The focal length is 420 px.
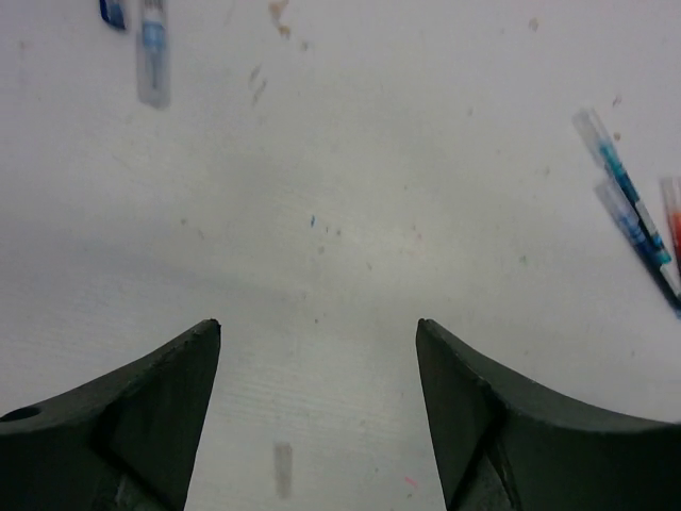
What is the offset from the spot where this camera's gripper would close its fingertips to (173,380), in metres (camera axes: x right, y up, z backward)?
(-0.035, -0.006, 0.046)

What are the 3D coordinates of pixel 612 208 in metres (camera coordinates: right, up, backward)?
(0.206, 0.039, -0.319)

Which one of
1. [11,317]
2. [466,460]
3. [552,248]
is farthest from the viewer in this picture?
[552,248]

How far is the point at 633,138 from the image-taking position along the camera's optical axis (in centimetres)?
32.1

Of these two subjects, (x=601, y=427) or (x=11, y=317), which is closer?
(x=601, y=427)

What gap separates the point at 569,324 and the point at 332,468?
0.677ft

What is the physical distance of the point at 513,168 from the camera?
0.297m

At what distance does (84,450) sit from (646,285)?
0.390m

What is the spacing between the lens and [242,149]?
0.826ft

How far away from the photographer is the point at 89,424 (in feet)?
0.221

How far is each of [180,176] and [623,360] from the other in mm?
358

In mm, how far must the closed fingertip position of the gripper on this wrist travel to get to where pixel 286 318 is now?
120

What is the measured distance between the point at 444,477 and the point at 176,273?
19.3 cm

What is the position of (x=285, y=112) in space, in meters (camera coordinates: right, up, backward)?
(-0.038, 0.091, -0.257)

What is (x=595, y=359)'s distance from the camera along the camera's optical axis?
0.324m

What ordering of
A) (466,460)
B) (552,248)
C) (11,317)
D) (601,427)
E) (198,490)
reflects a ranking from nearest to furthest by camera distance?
(601,427) < (466,460) < (11,317) < (198,490) < (552,248)

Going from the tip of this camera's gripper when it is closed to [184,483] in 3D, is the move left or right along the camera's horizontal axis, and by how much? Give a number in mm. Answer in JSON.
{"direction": "left", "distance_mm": 35}

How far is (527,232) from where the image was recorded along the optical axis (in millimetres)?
303

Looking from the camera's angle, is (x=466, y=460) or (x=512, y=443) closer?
(x=512, y=443)

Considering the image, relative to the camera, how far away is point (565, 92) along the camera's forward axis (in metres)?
0.304

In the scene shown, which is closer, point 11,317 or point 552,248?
point 11,317

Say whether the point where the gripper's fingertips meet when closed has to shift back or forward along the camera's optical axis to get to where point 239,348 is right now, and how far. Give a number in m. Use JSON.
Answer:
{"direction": "forward", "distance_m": 0.110}

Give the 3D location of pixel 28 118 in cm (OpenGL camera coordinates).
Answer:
(-17.5, 7.7, -22.4)

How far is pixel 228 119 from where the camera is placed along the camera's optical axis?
24.9 centimetres

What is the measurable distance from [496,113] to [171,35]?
0.707 ft

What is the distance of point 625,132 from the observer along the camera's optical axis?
31.9 centimetres
